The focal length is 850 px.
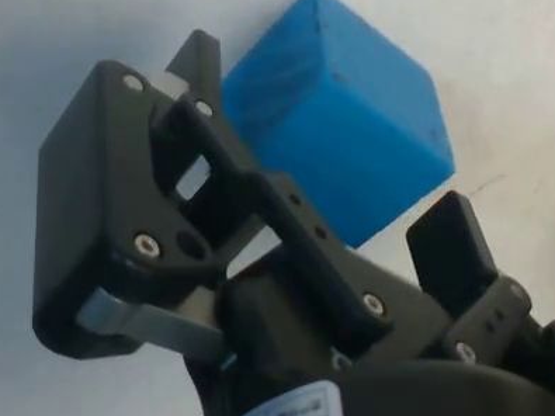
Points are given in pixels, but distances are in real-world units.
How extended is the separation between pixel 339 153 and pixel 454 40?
0.214 feet

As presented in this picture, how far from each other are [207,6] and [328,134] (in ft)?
0.205

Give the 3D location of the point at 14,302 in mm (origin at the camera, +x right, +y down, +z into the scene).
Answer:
(-107, 39, 341)

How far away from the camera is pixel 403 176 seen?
239 millimetres

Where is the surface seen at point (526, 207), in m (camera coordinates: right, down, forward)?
(0.089, 0.000, 0.318)

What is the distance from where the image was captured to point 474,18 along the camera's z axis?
26.8cm

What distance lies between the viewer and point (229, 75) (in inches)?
10.60

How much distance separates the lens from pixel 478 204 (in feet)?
1.036

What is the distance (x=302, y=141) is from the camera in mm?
230

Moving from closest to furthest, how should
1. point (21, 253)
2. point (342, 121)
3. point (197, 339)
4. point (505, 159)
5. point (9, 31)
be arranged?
point (197, 339) → point (342, 121) → point (9, 31) → point (505, 159) → point (21, 253)

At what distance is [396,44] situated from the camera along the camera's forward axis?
0.891 feet

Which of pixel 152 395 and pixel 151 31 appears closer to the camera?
pixel 151 31

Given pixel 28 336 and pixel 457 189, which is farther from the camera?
pixel 28 336

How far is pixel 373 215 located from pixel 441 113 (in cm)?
3.9

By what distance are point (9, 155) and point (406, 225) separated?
14.5cm

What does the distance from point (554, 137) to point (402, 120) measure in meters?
0.086

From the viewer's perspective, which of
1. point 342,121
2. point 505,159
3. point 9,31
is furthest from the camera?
point 505,159

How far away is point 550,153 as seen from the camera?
0.302m

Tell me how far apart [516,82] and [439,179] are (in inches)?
2.42

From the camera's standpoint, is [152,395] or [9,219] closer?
[9,219]

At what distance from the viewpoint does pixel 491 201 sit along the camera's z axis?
1.033 ft

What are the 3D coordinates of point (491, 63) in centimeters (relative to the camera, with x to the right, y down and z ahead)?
(6.7, -4.5, 27.8)

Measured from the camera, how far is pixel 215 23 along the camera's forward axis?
0.264 metres
